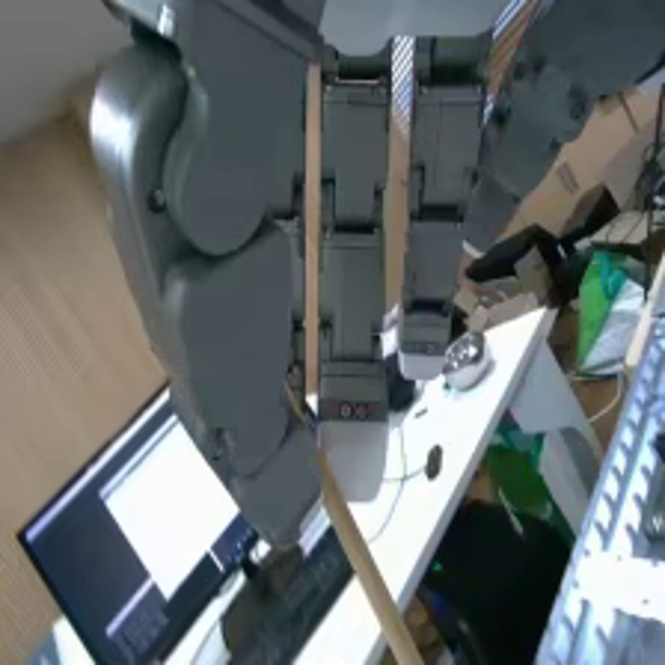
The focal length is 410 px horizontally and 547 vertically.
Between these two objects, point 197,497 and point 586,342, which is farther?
point 586,342

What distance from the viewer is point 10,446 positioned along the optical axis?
2080 mm

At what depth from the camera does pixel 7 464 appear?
2067 mm

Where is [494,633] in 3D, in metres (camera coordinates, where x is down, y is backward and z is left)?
(0.455, -0.804, -0.314)

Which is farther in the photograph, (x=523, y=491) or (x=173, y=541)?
(x=523, y=491)

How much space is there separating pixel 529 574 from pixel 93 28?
2667 millimetres

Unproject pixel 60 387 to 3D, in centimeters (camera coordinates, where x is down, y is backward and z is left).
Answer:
(23.0, -219.1, 150.0)

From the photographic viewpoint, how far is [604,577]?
1.051ft

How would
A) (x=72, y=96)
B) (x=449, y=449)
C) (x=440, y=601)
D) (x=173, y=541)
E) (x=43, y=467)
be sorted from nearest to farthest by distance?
(x=449, y=449) < (x=173, y=541) < (x=440, y=601) < (x=43, y=467) < (x=72, y=96)

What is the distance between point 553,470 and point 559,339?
140.4cm

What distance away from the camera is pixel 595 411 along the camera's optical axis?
1.70 meters

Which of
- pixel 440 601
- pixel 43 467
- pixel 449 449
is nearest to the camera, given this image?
pixel 449 449

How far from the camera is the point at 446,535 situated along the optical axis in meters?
1.01

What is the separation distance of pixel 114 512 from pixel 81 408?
171.0 cm

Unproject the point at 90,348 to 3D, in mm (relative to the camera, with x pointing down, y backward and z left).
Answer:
(75, -2267, 1383)

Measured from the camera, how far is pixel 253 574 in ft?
2.99

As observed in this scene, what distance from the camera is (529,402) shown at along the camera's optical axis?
822 millimetres

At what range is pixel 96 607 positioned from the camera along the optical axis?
0.76 metres

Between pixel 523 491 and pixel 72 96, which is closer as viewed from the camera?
pixel 523 491

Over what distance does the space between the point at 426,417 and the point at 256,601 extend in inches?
18.09

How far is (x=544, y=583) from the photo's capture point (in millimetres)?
784

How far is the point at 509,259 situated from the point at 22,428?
2.79m

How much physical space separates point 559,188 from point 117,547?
9.685 ft
